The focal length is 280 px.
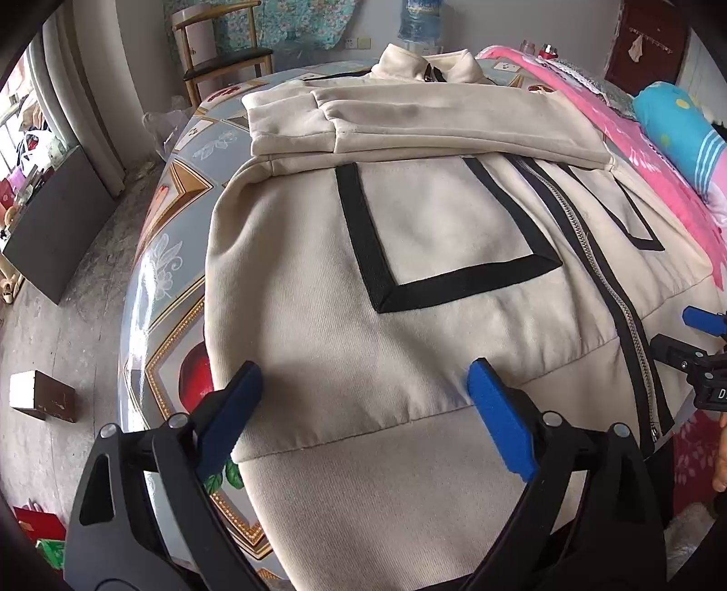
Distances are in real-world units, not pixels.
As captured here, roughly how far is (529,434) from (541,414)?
0.012m

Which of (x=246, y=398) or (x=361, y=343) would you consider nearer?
(x=246, y=398)

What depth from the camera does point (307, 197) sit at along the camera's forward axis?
0.176m

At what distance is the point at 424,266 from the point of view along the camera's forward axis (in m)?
0.144

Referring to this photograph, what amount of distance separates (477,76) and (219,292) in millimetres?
473

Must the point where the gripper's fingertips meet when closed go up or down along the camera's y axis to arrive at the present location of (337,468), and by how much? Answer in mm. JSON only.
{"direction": "down", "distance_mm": 35}

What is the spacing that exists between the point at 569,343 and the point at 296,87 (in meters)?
0.367

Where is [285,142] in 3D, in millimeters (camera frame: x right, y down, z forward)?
(-58, -106, 176)

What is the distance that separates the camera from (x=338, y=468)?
0.304 ft

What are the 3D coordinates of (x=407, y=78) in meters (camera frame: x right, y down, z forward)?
(0.060, -0.303, 0.316)

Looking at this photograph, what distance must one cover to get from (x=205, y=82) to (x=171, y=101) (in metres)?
0.223

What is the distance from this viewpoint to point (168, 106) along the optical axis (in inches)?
40.14

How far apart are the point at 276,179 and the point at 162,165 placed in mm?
1395

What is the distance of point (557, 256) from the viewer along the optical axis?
14.1 cm

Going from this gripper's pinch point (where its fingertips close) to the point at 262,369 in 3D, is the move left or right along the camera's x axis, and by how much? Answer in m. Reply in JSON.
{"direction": "left", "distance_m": 0.044}

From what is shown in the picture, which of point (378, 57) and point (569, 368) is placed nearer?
point (569, 368)

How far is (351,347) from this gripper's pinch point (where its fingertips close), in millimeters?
19

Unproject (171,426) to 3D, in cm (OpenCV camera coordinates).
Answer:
(-5.8, 4.1, 6.1)

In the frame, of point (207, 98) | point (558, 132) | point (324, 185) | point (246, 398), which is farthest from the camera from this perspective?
point (207, 98)

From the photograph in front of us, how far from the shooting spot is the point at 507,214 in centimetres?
16.5

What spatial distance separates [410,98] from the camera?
0.850ft

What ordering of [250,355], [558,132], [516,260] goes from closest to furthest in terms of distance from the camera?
1. [250,355]
2. [516,260]
3. [558,132]

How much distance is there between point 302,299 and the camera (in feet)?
0.436

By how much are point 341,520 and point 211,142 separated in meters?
0.337

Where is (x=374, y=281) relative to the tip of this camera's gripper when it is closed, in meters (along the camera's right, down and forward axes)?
(0.005, -0.039, 0.010)

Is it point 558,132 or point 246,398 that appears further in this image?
point 558,132

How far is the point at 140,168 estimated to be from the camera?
1031mm
